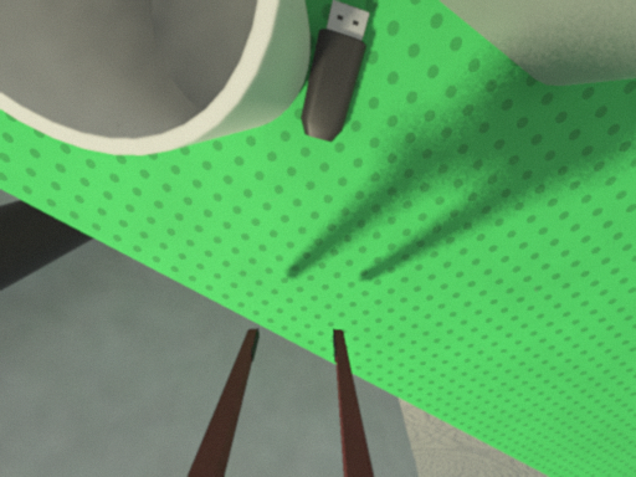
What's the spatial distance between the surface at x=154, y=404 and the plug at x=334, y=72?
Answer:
522 millimeters
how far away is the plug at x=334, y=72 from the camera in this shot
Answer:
97 millimeters
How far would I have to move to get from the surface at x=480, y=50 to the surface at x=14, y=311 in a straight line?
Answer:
621 millimeters
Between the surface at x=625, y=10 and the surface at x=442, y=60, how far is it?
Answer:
53 millimeters
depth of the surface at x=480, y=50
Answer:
102 millimeters
